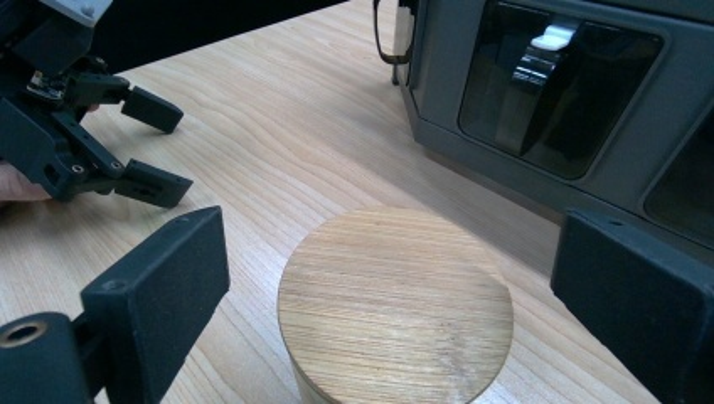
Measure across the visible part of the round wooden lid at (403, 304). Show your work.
Real span: about 6.5 cm
Opposite edges: (278, 304), (511, 304)
Span in the image = 511 - 278 = 233 px
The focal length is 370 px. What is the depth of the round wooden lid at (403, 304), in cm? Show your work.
Distance = focal length * real span / span in the image = 370 * 6.5 / 233 = 10.3 cm
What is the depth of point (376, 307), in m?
0.102
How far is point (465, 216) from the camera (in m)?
0.244
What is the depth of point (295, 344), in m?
0.095
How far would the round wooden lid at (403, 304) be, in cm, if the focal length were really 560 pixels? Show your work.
Distance = focal length * real span / span in the image = 560 * 6.5 / 233 = 15.6 cm
